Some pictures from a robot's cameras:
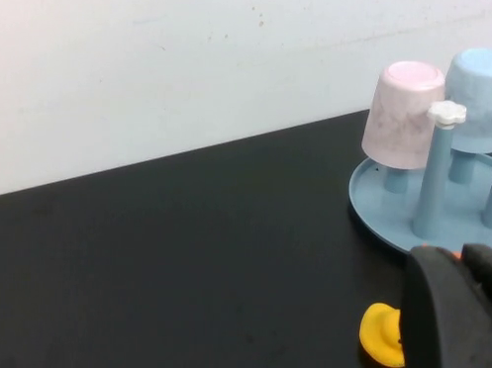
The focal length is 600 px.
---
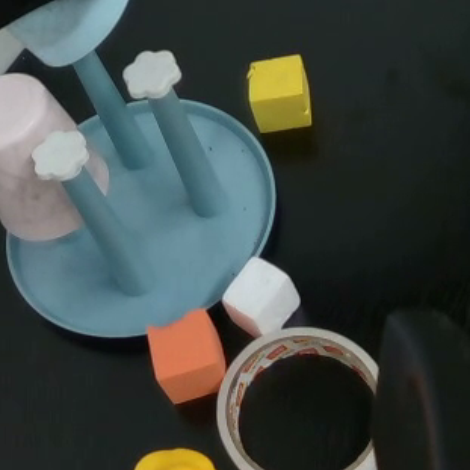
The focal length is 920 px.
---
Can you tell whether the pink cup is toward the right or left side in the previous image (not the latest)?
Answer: right
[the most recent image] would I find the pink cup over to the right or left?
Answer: left
